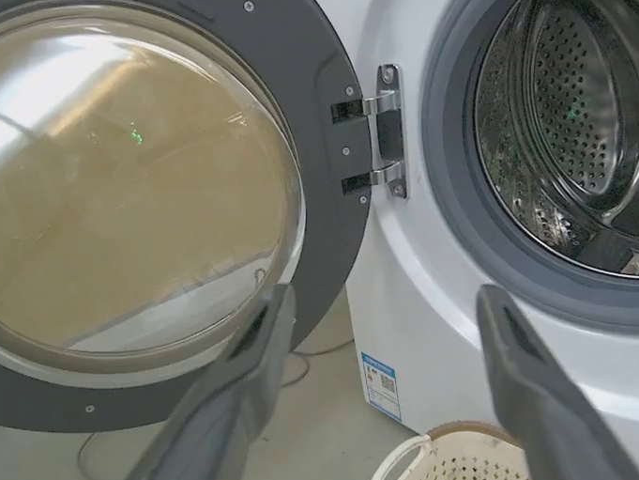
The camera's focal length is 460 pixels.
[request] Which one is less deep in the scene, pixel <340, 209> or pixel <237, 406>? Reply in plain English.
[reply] Pretty sure it's pixel <237, 406>.
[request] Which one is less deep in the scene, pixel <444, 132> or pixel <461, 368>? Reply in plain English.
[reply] Pretty sure it's pixel <444, 132>.
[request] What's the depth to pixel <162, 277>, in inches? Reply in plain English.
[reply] It's about 16.5 inches away.
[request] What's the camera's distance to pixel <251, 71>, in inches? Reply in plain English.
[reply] Pixel <251, 71> sits about 16.3 inches away.
